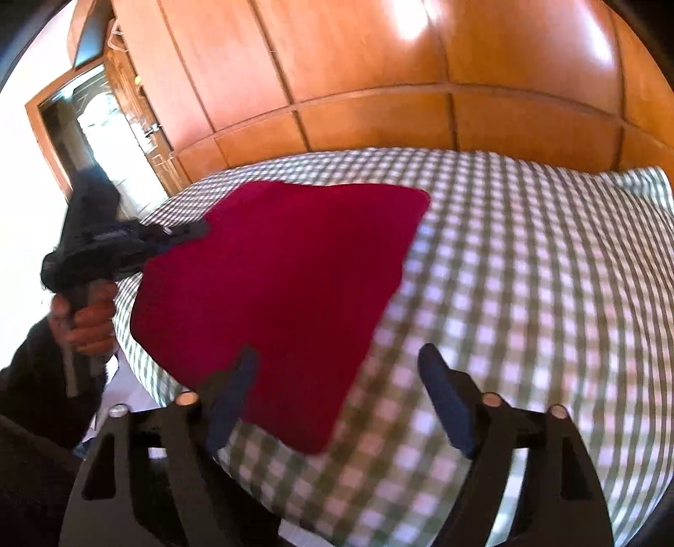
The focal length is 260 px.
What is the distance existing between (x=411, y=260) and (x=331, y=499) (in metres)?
0.23

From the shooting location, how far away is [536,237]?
22.3 cm

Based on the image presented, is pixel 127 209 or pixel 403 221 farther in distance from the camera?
pixel 127 209

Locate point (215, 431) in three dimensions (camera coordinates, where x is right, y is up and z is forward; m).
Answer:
(-0.036, -0.047, 0.063)

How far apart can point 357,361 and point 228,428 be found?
0.14 m

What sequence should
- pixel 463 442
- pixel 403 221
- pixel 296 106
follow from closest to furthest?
pixel 463 442
pixel 403 221
pixel 296 106

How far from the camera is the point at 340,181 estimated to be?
1.364ft

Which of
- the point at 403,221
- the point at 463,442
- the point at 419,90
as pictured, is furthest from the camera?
the point at 419,90

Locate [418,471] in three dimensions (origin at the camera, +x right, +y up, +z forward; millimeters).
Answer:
(59, -132, 134)

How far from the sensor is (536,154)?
327 mm

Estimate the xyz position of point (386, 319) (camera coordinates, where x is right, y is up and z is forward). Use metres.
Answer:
(0.048, -0.035, 0.225)

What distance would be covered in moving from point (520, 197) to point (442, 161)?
149 mm

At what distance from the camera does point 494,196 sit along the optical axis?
0.28 meters

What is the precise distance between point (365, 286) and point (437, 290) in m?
0.07

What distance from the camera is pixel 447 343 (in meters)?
0.19

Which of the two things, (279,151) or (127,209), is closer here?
(279,151)

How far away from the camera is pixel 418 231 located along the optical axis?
0.921 ft

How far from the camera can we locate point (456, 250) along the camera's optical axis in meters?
0.25

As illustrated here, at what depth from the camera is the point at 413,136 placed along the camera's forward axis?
1.478 feet

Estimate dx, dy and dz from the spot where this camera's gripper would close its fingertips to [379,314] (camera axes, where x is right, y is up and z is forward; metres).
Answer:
(0.041, 0.006, 0.098)

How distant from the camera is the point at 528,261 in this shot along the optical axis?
0.21 metres

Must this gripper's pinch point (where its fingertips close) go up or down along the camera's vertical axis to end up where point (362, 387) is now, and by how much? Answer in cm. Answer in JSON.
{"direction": "down", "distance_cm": 4.8}

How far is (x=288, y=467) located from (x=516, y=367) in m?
0.20

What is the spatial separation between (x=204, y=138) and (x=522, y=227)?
93.5cm

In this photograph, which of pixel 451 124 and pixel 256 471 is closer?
pixel 256 471

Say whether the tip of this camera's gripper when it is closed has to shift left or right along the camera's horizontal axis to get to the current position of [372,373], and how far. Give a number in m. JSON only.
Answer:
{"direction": "right", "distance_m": 0.031}

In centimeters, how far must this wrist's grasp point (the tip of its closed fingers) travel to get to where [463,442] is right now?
8.0
